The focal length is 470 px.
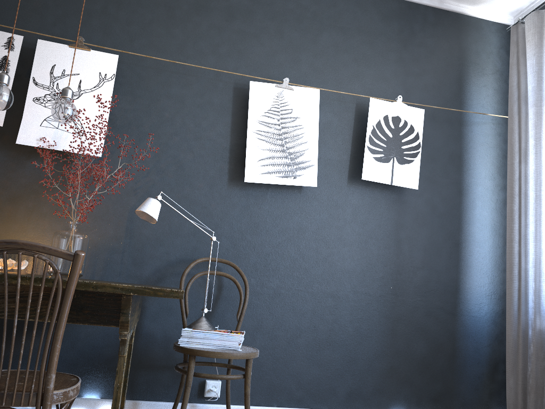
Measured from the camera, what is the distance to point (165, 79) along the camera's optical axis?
298cm

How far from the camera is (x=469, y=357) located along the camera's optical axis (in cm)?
316

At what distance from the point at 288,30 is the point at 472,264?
2050 mm

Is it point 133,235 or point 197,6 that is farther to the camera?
point 197,6

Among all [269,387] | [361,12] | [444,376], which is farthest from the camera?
[361,12]

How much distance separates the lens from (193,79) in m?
3.02

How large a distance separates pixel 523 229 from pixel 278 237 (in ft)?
5.18

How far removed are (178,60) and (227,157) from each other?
70 centimetres

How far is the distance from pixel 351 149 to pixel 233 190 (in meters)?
0.86

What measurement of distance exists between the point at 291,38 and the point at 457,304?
2.13 metres

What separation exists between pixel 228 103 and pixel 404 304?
175 cm

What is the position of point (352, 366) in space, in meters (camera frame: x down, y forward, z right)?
(0.97, 2.97, 0.50)

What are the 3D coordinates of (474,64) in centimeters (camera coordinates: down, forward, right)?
(-110, 351, 150)

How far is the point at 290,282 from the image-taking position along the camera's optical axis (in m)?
2.96

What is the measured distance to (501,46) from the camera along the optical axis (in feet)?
11.8

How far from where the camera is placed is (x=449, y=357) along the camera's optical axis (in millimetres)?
3123

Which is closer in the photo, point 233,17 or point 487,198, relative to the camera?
point 233,17

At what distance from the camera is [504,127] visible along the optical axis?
3.49 meters

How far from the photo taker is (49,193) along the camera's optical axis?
2729 mm

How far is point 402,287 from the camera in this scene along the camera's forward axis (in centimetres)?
312

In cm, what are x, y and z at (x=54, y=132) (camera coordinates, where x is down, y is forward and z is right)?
(-45, 268, -124)

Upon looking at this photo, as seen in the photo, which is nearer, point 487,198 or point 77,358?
point 77,358

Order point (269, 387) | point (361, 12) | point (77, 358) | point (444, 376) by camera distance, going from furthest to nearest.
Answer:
point (361, 12) > point (444, 376) > point (269, 387) > point (77, 358)
